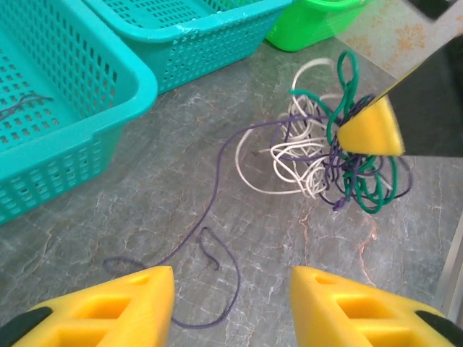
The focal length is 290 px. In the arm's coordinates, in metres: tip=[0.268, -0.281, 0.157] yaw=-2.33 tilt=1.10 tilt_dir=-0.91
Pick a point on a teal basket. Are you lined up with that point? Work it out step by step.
Teal basket: at (60, 54)
Going straight down, the gripper lands at: (180, 334)
Error right in the image ~ -0.137 m
Error up in the image ~ 0.212 m
Image right, in the arm's axes = (cos(yaw), sin(yaw)) = (cos(-2.33), sin(-2.33)) = (-0.688, -0.725)
Image up, in the arm's axes = (-sin(yaw), cos(yaw)) = (0.725, -0.688)
Move = error right * image right + error up * image up = -0.137 * (-0.688, -0.725) + 0.212 * (0.725, -0.688) = (0.248, -0.047) m
Target = tip + move = (0.268, -0.281) + (0.248, -0.047) = (0.516, -0.328) m
Distance to move = sqrt(0.248**2 + (-0.047)**2) = 0.252 m
Lined up (within 0.02 m)? 0.252 >= 0.02, so no
